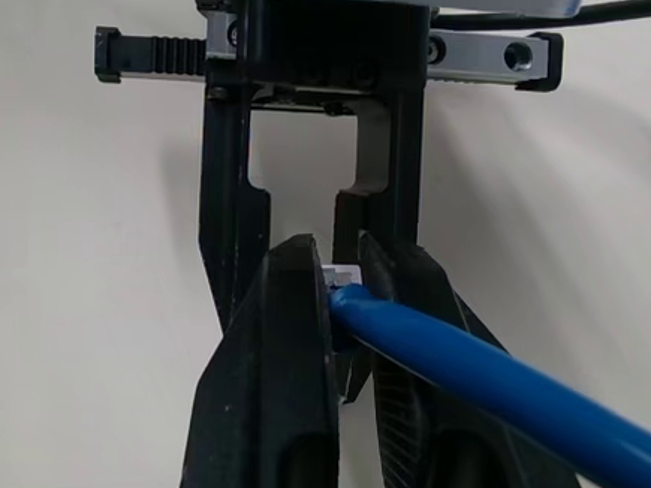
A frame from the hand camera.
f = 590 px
how far past pixel (216, 127) is pixel (639, 289), depth-wise
1: 152 mm
2: 81 mm
2
Distance from camera to pixel (638, 354) minus distance to pixel (318, 71): what is it?
1: 125 mm
2: 78 mm
2
From the camera's point of view, how much farther is pixel (11, 83) than pixel (442, 65)?
1: 75 mm
2: 145 mm
3: 281 mm
4: 39 mm
1
